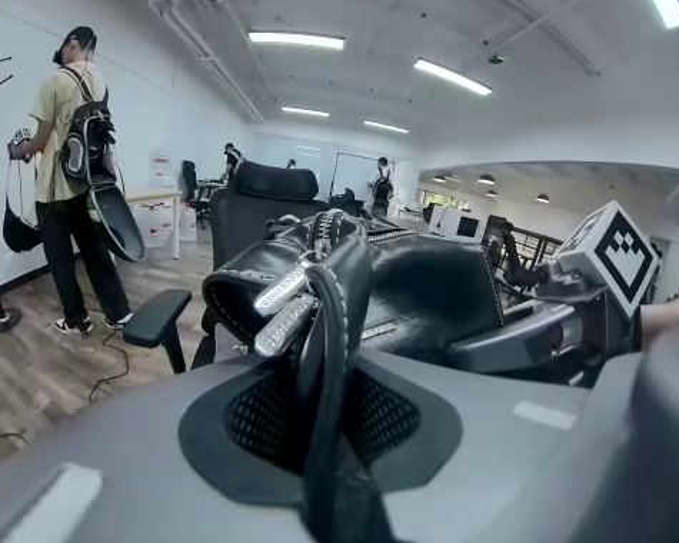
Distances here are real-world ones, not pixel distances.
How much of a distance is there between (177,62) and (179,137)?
3.866ft

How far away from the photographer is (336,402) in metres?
0.084

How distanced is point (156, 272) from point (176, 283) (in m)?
0.344

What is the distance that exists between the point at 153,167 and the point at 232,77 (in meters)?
2.166

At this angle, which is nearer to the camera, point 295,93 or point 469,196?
point 295,93

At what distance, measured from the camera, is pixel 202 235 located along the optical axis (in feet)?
9.800

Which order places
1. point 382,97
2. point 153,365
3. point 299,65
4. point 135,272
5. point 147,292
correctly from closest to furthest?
point 153,365
point 147,292
point 135,272
point 299,65
point 382,97

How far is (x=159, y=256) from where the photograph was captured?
1970mm

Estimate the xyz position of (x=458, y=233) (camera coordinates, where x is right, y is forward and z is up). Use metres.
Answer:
(1.009, 1.720, 0.300)

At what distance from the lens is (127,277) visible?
1.431 m

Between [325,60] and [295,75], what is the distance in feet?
2.939

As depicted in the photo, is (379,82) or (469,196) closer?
(379,82)

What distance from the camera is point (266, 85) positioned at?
3.486m

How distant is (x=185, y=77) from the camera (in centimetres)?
198.4

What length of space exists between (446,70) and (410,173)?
3.249 metres

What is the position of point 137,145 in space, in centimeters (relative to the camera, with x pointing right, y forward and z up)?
(-241.3, 166.1, 148.7)

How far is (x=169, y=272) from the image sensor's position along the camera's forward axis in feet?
5.769

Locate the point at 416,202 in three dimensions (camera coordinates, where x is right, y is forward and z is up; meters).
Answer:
(1.998, 5.233, 1.728)

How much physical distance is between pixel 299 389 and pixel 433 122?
651.9 centimetres

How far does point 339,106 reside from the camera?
14.094ft

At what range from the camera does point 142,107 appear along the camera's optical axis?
149.9cm

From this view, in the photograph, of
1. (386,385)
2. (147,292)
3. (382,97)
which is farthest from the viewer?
(382,97)

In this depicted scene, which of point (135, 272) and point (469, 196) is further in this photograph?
point (469, 196)
